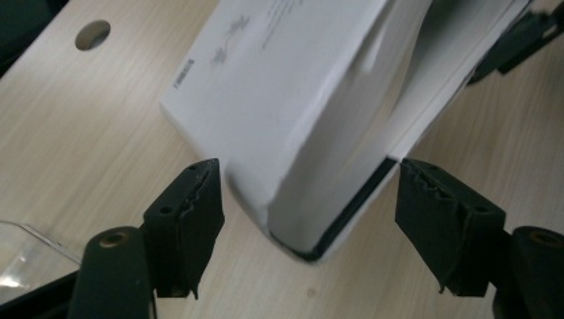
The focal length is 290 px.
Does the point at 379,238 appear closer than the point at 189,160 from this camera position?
Yes

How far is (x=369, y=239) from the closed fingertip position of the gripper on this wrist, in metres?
0.120

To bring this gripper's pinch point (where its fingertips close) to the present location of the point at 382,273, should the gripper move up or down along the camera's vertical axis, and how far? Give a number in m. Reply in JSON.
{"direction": "down", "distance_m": 0.071}

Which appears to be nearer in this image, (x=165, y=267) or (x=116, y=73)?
(x=165, y=267)

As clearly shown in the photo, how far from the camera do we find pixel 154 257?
0.199ft

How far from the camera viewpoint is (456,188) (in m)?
0.076

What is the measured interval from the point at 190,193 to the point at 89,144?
28.3 centimetres

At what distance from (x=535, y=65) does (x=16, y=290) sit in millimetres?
470

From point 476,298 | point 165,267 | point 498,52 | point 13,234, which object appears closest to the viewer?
point 165,267

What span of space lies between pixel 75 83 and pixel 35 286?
0.718 ft

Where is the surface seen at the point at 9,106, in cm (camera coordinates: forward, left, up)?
(34.0, 32.2, 6.3)

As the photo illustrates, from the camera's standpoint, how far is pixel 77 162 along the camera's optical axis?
11.33 inches

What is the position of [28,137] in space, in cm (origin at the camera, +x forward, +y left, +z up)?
(31.5, 27.9, 2.5)

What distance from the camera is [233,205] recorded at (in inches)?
9.35

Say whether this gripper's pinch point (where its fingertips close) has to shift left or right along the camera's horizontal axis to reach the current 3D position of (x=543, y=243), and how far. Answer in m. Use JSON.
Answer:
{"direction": "right", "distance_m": 0.044}

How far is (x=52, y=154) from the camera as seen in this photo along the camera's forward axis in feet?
0.981

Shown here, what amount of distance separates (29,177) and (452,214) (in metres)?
0.374

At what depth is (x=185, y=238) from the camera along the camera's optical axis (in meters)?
0.064

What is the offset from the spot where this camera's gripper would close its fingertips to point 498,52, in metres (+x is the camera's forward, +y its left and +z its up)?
(0.003, -0.078, 0.051)

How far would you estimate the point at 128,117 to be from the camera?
29.6cm

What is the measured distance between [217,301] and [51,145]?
0.817ft

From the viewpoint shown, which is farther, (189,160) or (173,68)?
(173,68)

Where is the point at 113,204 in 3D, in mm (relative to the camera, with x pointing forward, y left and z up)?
(260, 153, -40)

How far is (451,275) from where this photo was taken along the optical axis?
0.236 feet

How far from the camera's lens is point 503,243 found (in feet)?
0.214

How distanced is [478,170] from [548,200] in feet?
0.146

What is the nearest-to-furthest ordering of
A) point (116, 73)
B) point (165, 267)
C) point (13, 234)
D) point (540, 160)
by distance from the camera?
point (165, 267) → point (540, 160) → point (13, 234) → point (116, 73)
